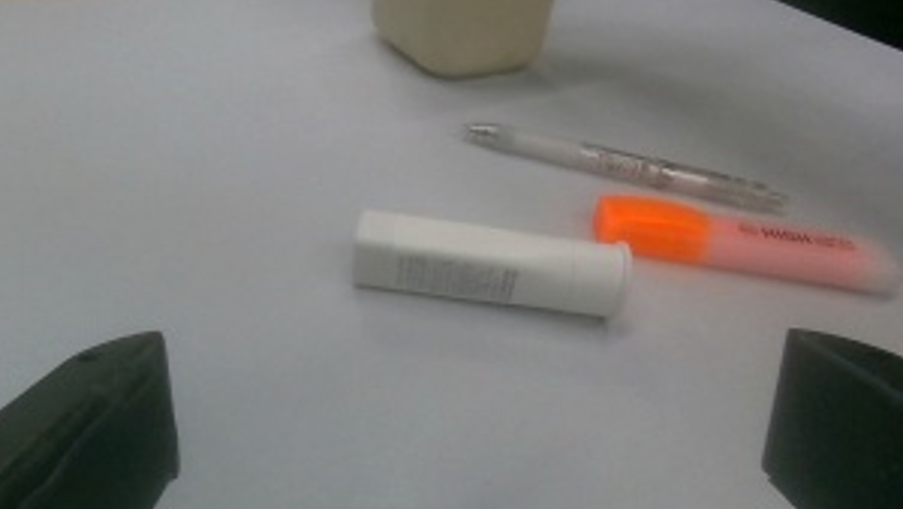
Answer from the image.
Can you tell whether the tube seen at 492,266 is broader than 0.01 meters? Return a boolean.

true

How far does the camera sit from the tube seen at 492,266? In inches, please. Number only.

8.3

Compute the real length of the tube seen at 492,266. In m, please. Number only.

0.089

